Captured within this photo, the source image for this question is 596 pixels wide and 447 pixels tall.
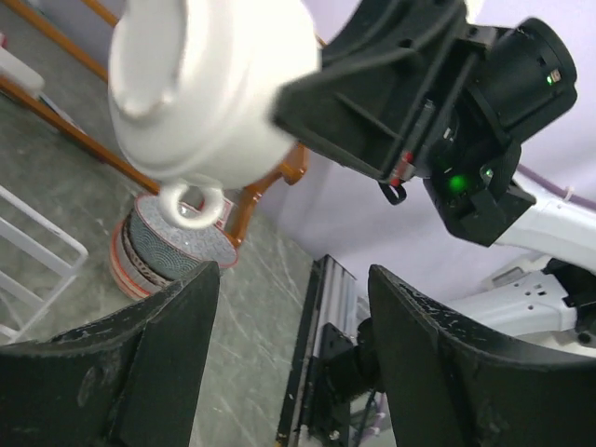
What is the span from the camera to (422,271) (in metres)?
0.789

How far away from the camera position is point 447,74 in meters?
0.201

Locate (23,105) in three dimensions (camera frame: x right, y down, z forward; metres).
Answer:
(-0.337, -0.148, 0.443)

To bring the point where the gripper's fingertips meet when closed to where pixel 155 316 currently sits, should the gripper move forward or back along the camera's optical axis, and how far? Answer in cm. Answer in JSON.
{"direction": "back", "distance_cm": 6.0}

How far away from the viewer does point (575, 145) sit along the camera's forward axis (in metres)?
0.597

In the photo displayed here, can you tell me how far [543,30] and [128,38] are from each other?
247 mm

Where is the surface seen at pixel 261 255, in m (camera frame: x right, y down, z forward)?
(-0.062, 0.051, 0.626)

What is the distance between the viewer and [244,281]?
55.7cm

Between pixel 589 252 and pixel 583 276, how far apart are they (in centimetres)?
8.6

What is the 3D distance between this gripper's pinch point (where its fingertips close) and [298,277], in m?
0.527

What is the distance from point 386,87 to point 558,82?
136 millimetres

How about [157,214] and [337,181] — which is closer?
[157,214]

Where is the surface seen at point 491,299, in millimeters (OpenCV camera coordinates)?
(243, 92, 452)

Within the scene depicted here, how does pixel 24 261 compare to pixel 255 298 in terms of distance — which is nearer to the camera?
pixel 24 261

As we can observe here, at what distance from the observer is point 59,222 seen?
39.5cm

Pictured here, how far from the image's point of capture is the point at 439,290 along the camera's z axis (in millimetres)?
808

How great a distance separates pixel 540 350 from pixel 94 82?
26.48 inches

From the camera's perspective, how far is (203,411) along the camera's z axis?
386 millimetres

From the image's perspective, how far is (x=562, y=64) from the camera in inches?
9.08

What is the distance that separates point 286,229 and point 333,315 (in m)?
0.209

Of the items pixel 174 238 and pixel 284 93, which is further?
pixel 174 238

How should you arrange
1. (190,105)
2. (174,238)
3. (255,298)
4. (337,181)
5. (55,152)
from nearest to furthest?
(190,105) < (174,238) < (55,152) < (255,298) < (337,181)

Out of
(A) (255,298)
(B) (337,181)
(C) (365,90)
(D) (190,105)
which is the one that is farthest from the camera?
(B) (337,181)

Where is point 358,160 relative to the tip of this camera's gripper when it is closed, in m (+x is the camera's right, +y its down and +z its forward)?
(0.030, -0.052, 0.038)

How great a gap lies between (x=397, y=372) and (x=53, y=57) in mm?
655

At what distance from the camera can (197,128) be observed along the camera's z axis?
139 mm

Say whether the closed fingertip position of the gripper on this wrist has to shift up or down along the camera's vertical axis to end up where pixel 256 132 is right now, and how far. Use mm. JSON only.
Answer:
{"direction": "up", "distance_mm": 56}
